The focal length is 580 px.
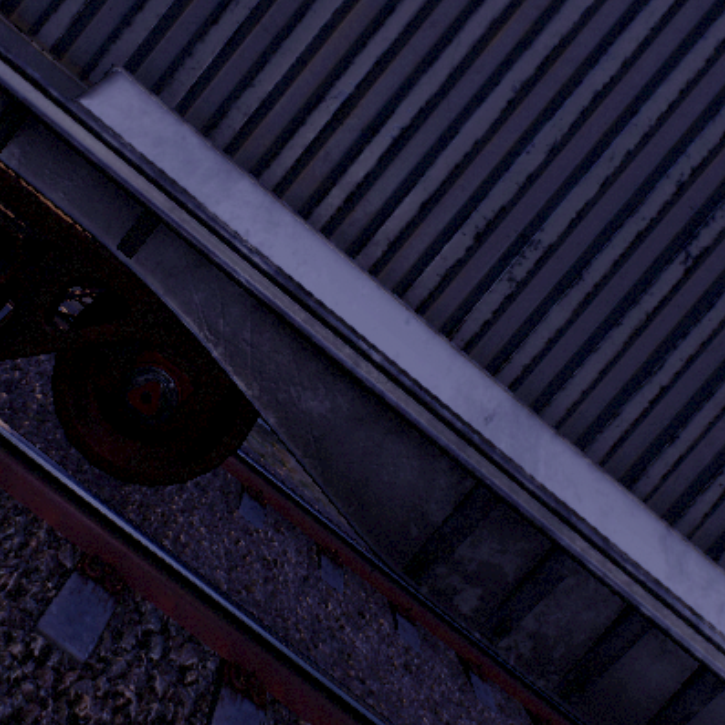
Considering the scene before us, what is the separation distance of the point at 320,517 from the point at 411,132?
3.24 meters

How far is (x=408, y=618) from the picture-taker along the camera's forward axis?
4916mm

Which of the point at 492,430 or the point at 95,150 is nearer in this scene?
the point at 95,150

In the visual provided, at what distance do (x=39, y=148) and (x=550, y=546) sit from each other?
113 inches

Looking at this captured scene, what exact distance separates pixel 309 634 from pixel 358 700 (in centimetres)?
75

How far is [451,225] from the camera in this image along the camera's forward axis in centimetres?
268

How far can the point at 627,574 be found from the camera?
2.82 m

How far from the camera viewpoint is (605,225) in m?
2.81

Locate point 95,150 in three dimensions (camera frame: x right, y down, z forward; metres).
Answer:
(-1.08, -0.86, 2.17)

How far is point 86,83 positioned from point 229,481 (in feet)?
10.3

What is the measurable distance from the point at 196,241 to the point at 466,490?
1626 millimetres

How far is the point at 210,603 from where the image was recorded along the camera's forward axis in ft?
8.64

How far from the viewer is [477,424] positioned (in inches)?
104

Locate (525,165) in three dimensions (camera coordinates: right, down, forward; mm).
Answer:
(706, -892, 2672)

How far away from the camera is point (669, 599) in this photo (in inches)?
112

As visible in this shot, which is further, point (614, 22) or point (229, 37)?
point (614, 22)

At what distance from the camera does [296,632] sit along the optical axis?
3412 millimetres

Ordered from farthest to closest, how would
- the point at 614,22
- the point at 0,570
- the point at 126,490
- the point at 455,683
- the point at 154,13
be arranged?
the point at 455,683 > the point at 126,490 > the point at 614,22 > the point at 154,13 > the point at 0,570

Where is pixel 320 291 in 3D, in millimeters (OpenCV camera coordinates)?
(-189, -308, 2440)

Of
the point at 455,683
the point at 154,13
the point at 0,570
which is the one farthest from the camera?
the point at 455,683

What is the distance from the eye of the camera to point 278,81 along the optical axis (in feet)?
7.99

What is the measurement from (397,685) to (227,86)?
361cm

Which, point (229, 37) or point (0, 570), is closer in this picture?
point (0, 570)
